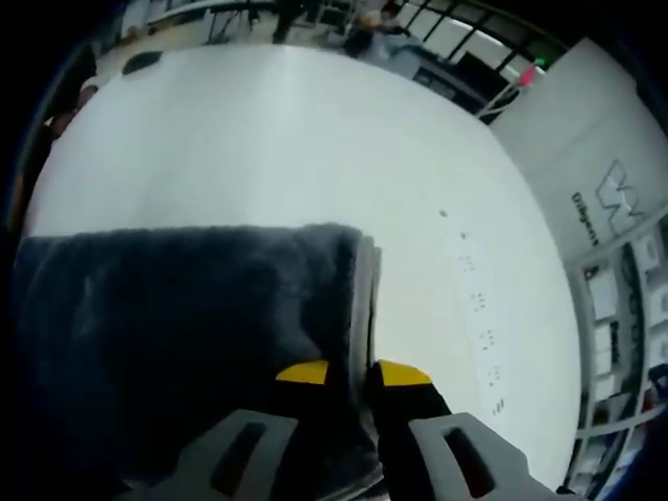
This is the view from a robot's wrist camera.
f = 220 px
<question>I'd like to know which is nearer the camera: the spot at [455, 278] or the spot at [409, 110].
A. the spot at [455, 278]
B. the spot at [409, 110]</question>
<answer>A. the spot at [455, 278]</answer>
<question>How far back from the spot at [428, 429] is the spot at [249, 159] along the optical axis?
A. 24.1 cm
B. 10.3 cm
C. 15.8 cm
D. 6.7 cm</question>
<answer>B. 10.3 cm</answer>
<question>Range to the spot at [350, 190]?
A. 18.1 cm
B. 10.1 cm
C. 5.6 cm
D. 3.2 cm</question>
<answer>A. 18.1 cm</answer>
<question>I want the one farther from the camera, the spot at [352, 125] or the spot at [269, 316].
A. the spot at [352, 125]
B. the spot at [269, 316]</question>
<answer>A. the spot at [352, 125]</answer>
<question>How much distance lies between the spot at [352, 125] and the spot at [350, 190], point to point?
A. 4.1 cm
B. 6.6 cm
C. 10.8 cm</question>
<answer>C. 10.8 cm</answer>
<question>Using depth, how far is the spot at [409, 110] from the spot at [455, 278]?
A. 14.8 cm
B. 21.6 cm
C. 45.8 cm
D. 31.4 cm</question>
<answer>D. 31.4 cm</answer>
